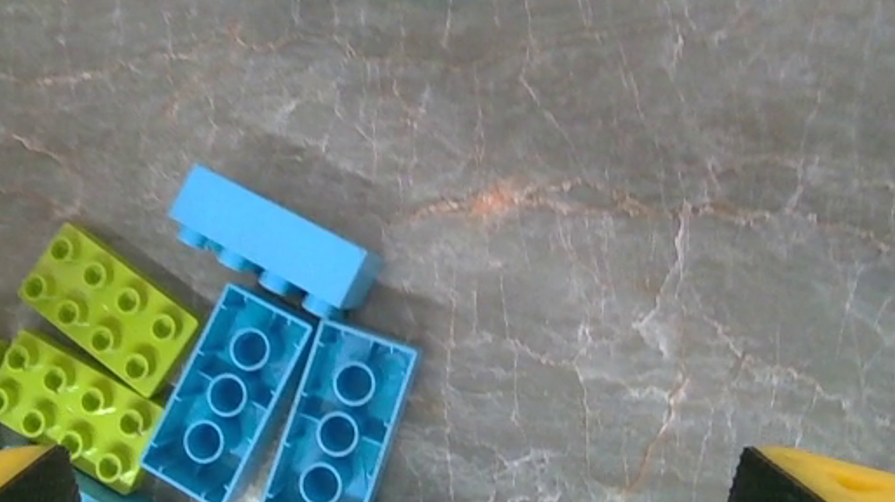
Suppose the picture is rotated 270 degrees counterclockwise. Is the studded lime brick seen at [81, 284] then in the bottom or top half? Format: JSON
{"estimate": "top"}
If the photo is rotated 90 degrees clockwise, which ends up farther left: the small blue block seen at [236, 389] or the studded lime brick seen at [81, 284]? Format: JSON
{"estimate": "the small blue block"}
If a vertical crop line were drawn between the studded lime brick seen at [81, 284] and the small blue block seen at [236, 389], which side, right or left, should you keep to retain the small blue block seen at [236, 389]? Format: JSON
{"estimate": "right"}
